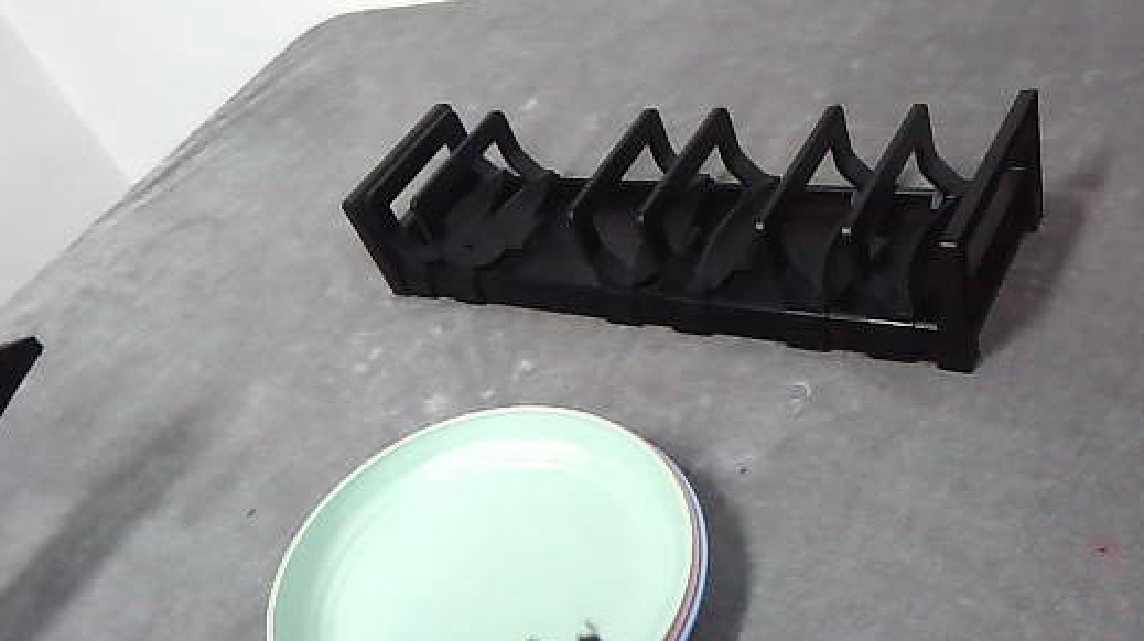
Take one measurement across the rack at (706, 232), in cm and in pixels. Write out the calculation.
Real span ≈ 41.1 cm
Edges: (365, 245), (1035, 230)
Span in pixels = √((1035 - 365)² + (245 - 230)²) = 670 px
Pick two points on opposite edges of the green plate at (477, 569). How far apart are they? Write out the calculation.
Real span ≈ 21.0 cm
Edges: (267, 606), (707, 575)
Span in pixels = √((707 - 267)² + (606 - 575)²) = 441 px
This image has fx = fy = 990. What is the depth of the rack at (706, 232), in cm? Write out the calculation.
Distance = focal length × real span / span in pixels = 990 × 41.1 / 670 = 60.7 cm
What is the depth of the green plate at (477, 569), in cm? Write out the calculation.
Distance = focal length × real span / span in pixels = 990 × 21.0 / 441 = 47.1 cm
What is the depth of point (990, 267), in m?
0.49
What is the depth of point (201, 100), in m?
1.45
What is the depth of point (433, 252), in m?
0.67
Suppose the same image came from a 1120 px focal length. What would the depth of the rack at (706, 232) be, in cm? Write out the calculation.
Distance = focal length × real span / span in pixels = 1120 × 41.1 / 670 = 68.7 cm
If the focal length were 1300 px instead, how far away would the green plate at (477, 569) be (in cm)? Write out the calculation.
Distance = focal length × real span / span in pixels = 1300 × 21.0 / 441 = 61.9 cm
